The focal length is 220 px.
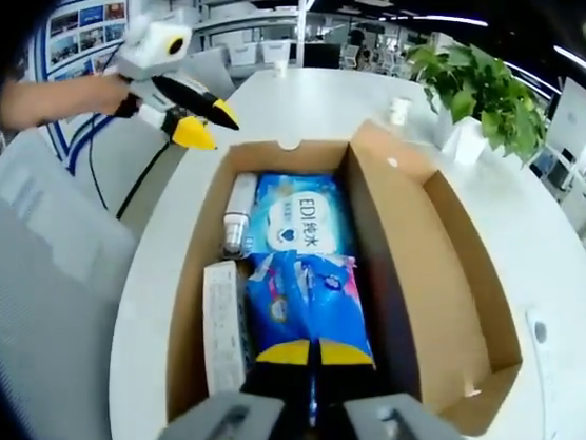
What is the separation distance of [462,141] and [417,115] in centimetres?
29.3

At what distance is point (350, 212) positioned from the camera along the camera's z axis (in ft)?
0.807

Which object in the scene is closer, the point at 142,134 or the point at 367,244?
the point at 367,244

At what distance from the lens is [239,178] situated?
0.935 ft

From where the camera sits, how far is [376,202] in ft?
0.616

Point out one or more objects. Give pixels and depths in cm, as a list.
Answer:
- light-blue soft pack (303, 215): 24.8 cm
- brown cardboard shoe box (410, 281): 14.0 cm
- darker blue soft pack (307, 300): 12.3 cm

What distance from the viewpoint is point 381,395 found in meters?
0.054

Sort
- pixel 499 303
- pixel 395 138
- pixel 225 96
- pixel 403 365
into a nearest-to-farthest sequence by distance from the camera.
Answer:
pixel 403 365 < pixel 499 303 < pixel 395 138 < pixel 225 96

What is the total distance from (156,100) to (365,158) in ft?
0.789

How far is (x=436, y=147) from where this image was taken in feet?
1.523

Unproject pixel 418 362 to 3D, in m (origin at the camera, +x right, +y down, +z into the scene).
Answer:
(0.071, 0.081, 0.093)

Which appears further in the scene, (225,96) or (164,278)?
(225,96)

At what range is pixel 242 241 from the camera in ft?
0.745

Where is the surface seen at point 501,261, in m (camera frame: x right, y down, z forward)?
(0.327, 0.059, 0.233)

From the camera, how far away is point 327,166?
0.289 metres

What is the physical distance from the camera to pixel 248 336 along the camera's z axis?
14.2cm

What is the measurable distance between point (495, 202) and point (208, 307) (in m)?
0.539

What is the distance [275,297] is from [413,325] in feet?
0.293
